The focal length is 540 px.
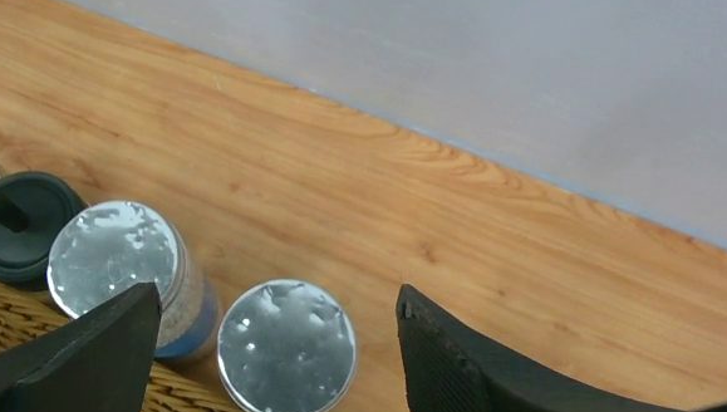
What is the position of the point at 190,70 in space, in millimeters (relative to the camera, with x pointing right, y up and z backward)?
(-141, 110, -427)

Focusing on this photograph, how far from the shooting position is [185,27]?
41.3 centimetres

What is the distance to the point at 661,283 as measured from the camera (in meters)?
0.405

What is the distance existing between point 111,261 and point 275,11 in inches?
8.58

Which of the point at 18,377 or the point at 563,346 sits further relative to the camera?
the point at 563,346

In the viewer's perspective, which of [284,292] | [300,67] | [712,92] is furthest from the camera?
[300,67]

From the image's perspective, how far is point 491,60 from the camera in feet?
1.104

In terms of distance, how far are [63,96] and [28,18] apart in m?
0.087

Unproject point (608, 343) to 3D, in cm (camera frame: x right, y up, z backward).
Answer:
(16.4, -9.4, -38.4)

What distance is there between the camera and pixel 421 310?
0.120 meters

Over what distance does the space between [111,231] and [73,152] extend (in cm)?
21.1

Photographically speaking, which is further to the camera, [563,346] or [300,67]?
[300,67]

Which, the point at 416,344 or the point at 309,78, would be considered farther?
the point at 309,78

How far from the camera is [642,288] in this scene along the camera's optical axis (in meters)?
0.402

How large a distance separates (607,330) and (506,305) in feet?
0.226

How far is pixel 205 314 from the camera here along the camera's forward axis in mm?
287

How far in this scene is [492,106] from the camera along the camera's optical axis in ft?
1.222

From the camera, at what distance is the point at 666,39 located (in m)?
0.285

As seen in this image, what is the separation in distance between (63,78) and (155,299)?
356mm

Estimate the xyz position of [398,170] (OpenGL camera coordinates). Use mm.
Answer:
(25, 27, -415)

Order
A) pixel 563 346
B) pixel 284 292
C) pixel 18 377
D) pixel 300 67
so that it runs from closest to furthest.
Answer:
pixel 18 377
pixel 284 292
pixel 563 346
pixel 300 67

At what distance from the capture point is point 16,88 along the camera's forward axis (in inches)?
15.93

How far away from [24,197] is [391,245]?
238mm
